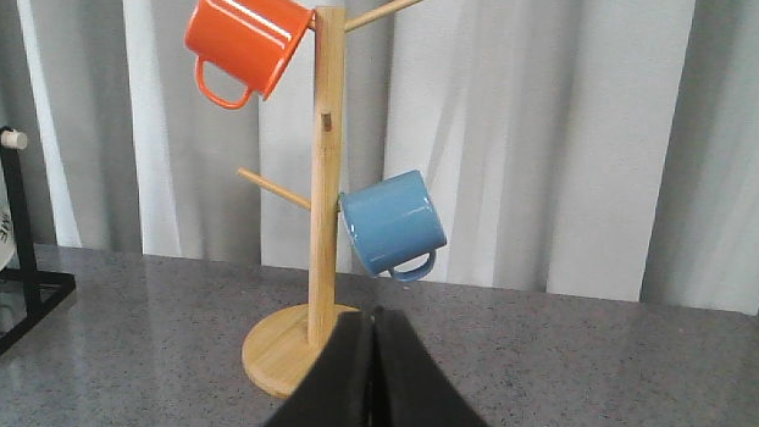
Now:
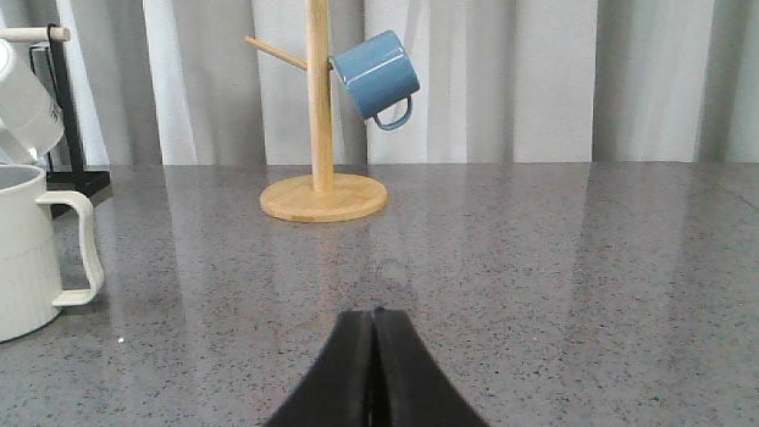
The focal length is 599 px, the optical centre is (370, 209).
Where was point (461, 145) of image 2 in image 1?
[488, 265]
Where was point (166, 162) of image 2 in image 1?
[146, 251]
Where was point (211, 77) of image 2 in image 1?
[204, 161]
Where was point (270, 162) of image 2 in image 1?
[265, 263]
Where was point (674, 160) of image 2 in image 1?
[735, 310]
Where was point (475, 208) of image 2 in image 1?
[501, 389]
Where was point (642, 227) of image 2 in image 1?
out of view
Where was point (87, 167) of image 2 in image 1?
[56, 249]
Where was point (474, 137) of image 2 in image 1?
[503, 258]
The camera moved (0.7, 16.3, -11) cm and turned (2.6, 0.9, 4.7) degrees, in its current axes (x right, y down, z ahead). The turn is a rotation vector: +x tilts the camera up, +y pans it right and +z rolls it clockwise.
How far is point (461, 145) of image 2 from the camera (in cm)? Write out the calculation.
Same point in image 1: (488, 265)
Lens distortion: small
With the camera's turn undone = (488, 265) rotated by (-2.6, -0.9, -4.7) degrees = (484, 283)
Parallax in y = 283 − 145 = 138 px
Pixels from centre = 283 − 209 = 74 px
Depth = (focal length × move down − pixels from centre × move ahead) ÷ parallax = (599 × 16.3 − 74 × (-11)) ÷ 138 = (9763.7 − (-814)) ÷ 138 = 10577.7 ÷ 138 = 76.7 cm
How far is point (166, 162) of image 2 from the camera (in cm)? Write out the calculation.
Same point in image 1: (146, 251)
Lens distortion: small
With the camera's turn undone = (146, 251) rotated by (-2.6, -0.9, -4.7) degrees = (139, 298)
Parallax in y = 298 − 162 = 136 px
Pixels from centre = 298 − 209 = 89 px
Depth = (focal length × move down − pixels from centre × move ahead) ÷ parallax = (599 × 16.3 − 89 × (-11)) ÷ 136 = (9763.7 − (-979)) ÷ 136 = 10742.7 ÷ 136 = 79.0 cm
